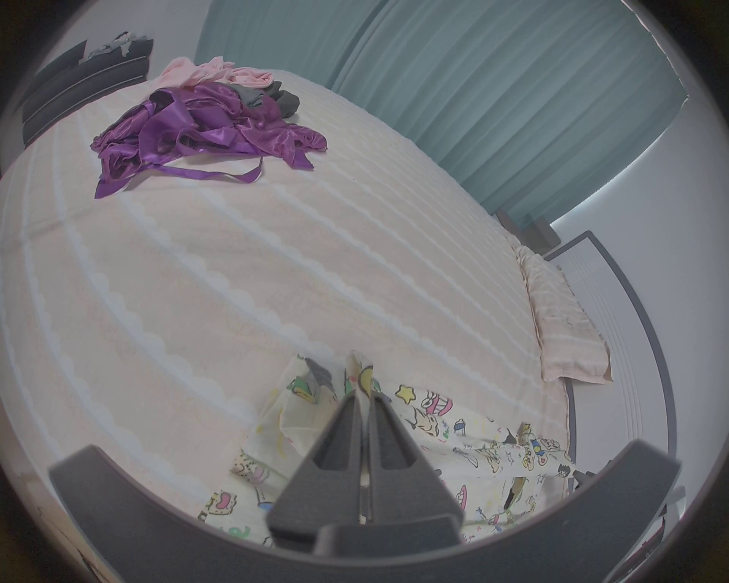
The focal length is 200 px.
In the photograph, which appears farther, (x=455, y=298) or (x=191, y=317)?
(x=455, y=298)

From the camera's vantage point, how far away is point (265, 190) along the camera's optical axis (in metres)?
0.231

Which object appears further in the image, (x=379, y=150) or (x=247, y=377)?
(x=379, y=150)

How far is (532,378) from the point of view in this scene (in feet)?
1.218

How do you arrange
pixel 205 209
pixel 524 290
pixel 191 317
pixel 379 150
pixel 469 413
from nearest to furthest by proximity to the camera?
pixel 191 317 → pixel 205 209 → pixel 469 413 → pixel 379 150 → pixel 524 290

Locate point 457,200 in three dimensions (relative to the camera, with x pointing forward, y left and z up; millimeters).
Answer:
(688, -373, 357)

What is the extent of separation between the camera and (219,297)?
0.493ft

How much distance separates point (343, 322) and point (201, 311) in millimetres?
135

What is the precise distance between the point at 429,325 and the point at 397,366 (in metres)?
0.087

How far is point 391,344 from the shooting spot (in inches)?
8.63

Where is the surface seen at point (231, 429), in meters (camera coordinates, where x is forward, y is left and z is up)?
(0.111, 0.099, -0.103)

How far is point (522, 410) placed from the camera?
0.297 m

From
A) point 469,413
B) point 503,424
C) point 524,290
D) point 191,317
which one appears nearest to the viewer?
point 191,317

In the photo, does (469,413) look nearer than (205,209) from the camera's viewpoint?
No

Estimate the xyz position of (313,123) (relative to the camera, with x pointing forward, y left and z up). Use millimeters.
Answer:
(411, 130, 438)

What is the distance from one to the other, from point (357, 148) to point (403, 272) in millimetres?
393

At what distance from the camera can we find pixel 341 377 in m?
0.173

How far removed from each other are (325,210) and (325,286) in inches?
4.99

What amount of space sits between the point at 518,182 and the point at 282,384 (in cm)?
163.3

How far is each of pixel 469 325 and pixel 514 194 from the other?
1375mm

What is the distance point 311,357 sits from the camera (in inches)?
6.68

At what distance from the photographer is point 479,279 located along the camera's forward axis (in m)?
0.428

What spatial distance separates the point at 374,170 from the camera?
42.0 cm
